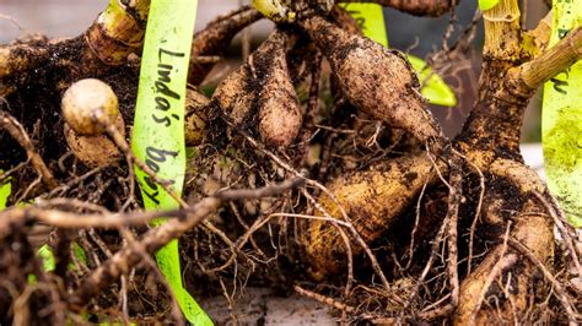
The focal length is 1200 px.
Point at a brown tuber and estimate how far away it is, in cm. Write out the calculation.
Location: (375, 79)
Endpoints: (308, 17), (440, 136)
Span in pixels = sqrt((440 - 308)**2 + (136 - 17)**2) = 178 px
Actual span ~ 10.5 cm
Depth = focal length * actual span / span in pixels = 1200 * 10.5 / 178 = 70.8 cm
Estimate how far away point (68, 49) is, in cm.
74.4
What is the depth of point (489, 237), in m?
0.69
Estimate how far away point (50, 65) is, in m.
0.74
